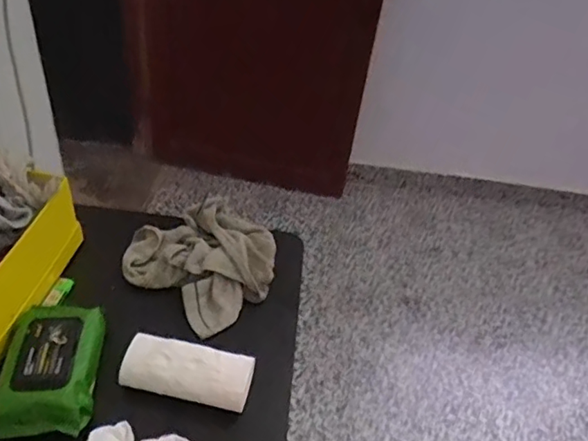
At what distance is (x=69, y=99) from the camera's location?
6.359ft

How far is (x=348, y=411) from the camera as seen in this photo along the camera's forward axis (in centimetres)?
145.5

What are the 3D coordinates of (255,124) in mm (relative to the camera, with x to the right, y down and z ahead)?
(-157, -395, 2217)

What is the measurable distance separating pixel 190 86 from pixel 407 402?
140.0cm

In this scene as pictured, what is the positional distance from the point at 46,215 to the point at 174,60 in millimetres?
1452

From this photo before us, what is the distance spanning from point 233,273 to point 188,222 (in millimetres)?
140

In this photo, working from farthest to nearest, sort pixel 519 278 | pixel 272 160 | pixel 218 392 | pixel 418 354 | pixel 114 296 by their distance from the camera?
pixel 272 160 → pixel 519 278 → pixel 418 354 → pixel 114 296 → pixel 218 392

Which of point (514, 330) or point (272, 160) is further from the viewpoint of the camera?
point (272, 160)

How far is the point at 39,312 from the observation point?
0.654m

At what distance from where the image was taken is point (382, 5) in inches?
74.66

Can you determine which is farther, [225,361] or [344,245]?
[344,245]

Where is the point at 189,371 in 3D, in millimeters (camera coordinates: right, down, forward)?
(-120, 173, 619)

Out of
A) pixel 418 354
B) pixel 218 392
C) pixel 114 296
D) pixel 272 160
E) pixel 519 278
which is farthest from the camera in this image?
pixel 272 160

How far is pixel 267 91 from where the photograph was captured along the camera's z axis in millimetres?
2072

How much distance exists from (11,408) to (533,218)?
6.274ft

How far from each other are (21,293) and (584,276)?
1834 mm

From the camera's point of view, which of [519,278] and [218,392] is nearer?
[218,392]

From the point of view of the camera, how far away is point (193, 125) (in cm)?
226.4

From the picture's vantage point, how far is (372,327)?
1.666 meters

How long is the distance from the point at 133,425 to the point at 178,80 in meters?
1.681

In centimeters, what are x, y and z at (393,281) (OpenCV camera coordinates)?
(32.9, 20.3, 179.7)

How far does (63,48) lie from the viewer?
187.3cm

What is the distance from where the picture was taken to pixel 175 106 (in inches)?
86.14
